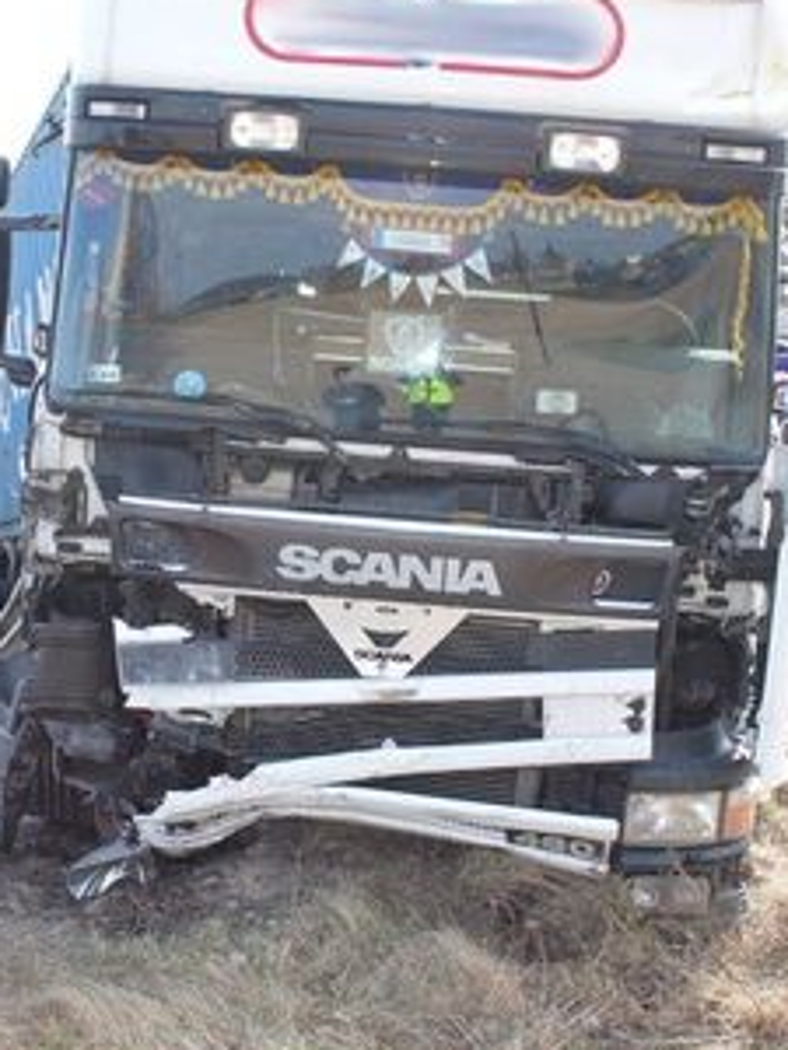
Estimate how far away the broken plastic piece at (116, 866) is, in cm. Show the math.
Opposite edges: (65, 885), (155, 858)
Actual span ≈ 33.6 cm
Span in the image = √((155 − 65)² + (885 − 858)²) = 94 px
Focal length ≈ 1820 px
Distance = focal length × actual span ÷ span in the image = 1820 × 33.6 ÷ 94 = 650.6 cm
